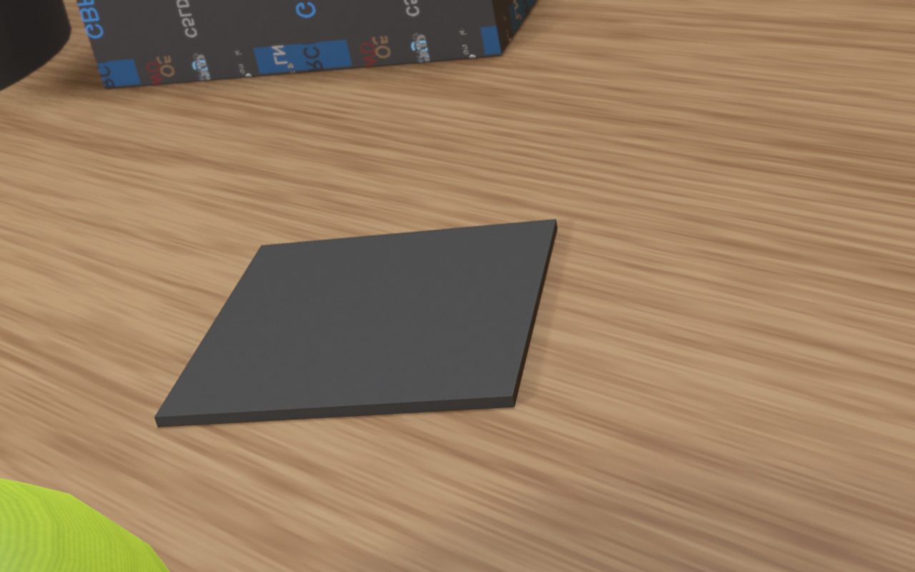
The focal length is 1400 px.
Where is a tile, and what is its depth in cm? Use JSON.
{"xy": [371, 327], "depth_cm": 34.3}
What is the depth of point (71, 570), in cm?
17.4
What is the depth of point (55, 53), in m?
0.621
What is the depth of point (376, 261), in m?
0.374
